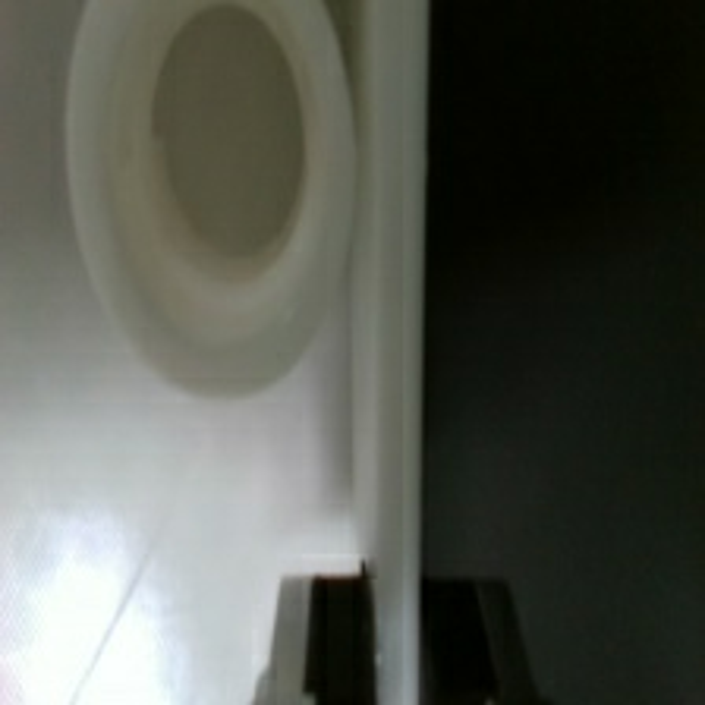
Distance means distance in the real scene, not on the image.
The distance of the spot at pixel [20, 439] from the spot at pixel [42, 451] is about 0.4 cm.
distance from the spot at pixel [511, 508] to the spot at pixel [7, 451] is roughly 10.8 cm
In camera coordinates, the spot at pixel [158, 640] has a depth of 9.5 cm.
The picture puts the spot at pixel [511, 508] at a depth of 12.6 cm.
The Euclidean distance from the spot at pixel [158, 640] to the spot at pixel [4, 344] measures 4.0 cm.
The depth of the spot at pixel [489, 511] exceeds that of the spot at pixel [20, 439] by 3.8 cm.
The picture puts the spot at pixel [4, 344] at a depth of 8.4 cm.
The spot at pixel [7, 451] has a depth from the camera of 8.7 cm.
